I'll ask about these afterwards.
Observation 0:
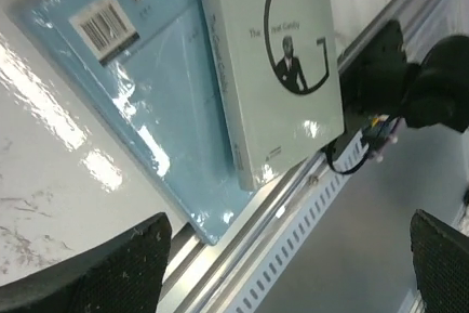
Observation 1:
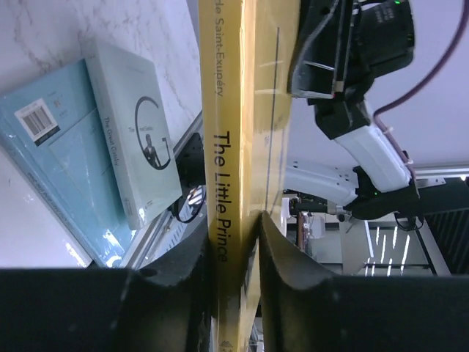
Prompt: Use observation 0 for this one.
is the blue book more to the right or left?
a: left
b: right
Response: a

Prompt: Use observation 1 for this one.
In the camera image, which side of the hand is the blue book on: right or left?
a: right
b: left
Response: b

